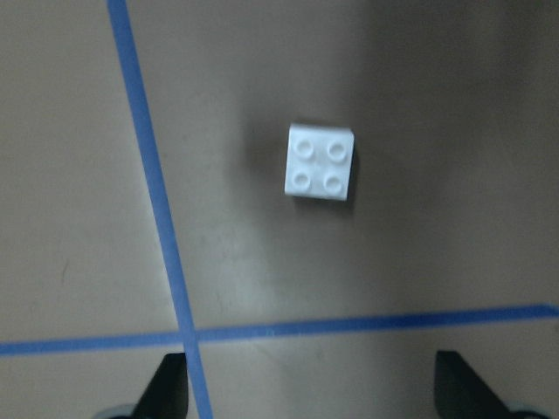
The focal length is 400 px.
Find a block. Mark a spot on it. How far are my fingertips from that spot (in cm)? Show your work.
Where the fingertips would meet: at (313, 356), depth ≈ 16.0 cm
Block: at (319, 150), depth ≈ 20.4 cm
Forward = object depth - fingertip depth = 20.4 - 16.0 = 4.4 cm
Right of the fingertips ≈ 0.6 cm
Down from the fingertips ≈ -8.8 cm
Straight-line distance = √(forward² + right² + down²) = √(4.4² + 0.6² + (-8.8)²) = 9.9 cm
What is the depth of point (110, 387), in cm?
28.1
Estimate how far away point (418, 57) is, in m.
0.202
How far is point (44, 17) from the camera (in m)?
0.207
